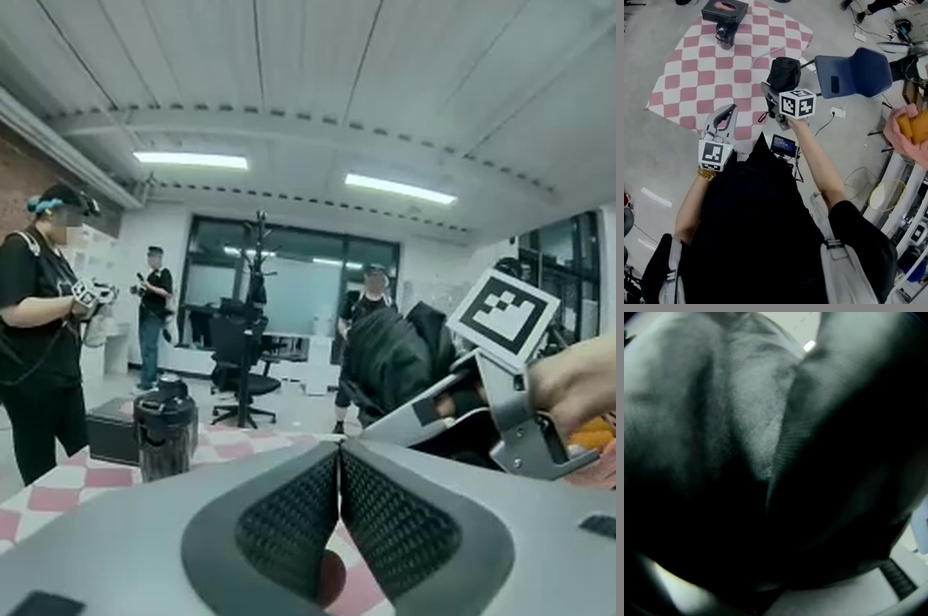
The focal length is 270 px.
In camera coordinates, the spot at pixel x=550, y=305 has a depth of 0.5 feet.
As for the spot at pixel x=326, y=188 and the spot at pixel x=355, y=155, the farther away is the spot at pixel x=326, y=188.
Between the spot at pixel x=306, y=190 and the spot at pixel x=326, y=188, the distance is 1.1 feet.
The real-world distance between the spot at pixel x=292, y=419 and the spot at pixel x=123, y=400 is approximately 8.5 feet.
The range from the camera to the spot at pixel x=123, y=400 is 1.9 feet.
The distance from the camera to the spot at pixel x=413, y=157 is 7.6 feet.
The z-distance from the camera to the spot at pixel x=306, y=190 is 12.5 feet.
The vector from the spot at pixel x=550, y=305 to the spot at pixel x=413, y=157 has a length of 9.0 feet.
